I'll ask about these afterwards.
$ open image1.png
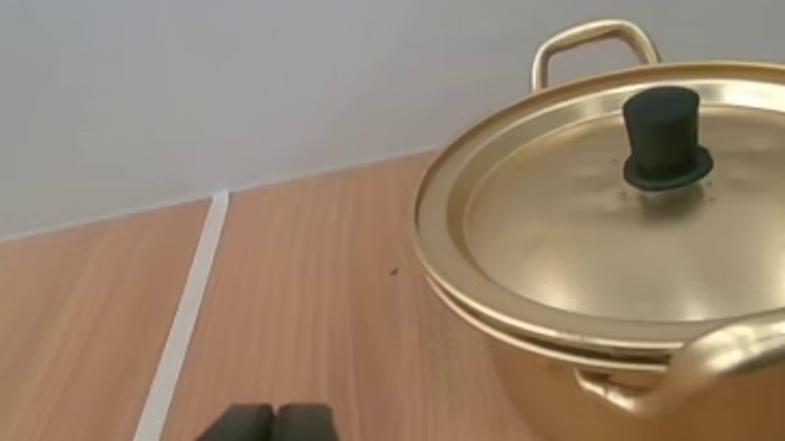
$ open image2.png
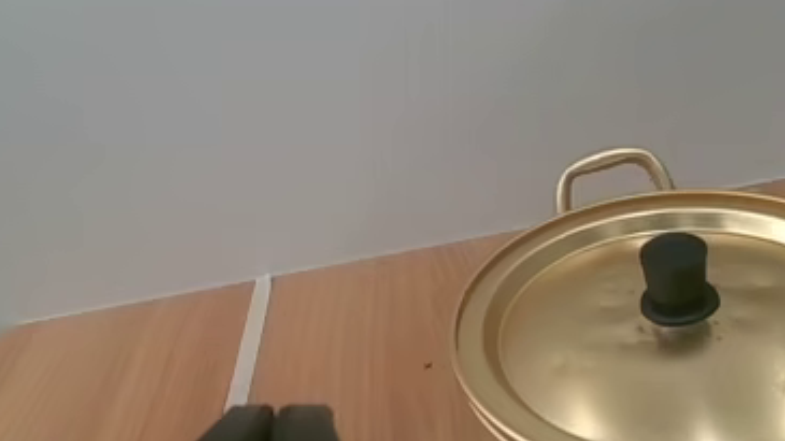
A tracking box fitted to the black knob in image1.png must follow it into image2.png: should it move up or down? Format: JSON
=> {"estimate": "down"}
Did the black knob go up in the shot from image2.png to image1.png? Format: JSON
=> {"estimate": "yes"}
